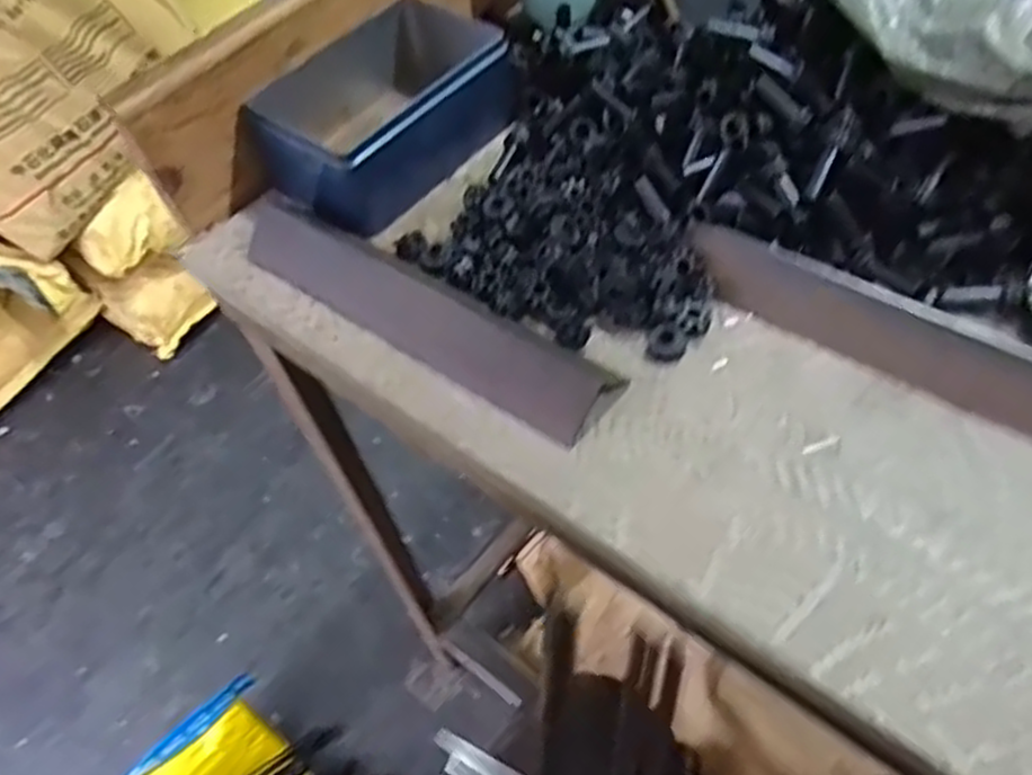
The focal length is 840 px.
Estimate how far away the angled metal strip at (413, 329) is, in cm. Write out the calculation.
Edge pixels: (255, 221), (591, 411)
Actual size ≈ 20.7 cm
Apparent size = √((591 - 255)² + (411 - 221)²) = 386 px
Depth = focal length · actual size / apparent size = 840 · 20.7 / 386 = 45.0 cm
